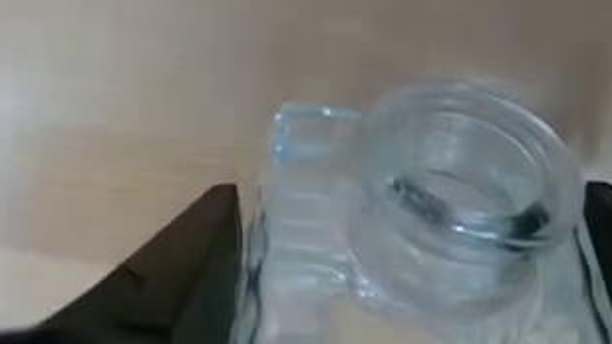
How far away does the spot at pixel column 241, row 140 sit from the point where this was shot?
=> 14.1cm.
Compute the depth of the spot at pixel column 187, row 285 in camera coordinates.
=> 7.3cm.
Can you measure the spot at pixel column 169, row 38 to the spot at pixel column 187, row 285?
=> 6.7cm.
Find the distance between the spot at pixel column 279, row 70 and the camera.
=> 12.5cm.
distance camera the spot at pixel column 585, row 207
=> 9.3cm.
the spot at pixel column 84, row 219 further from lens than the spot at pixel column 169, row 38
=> Yes.
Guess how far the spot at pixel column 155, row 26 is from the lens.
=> 12.5cm.
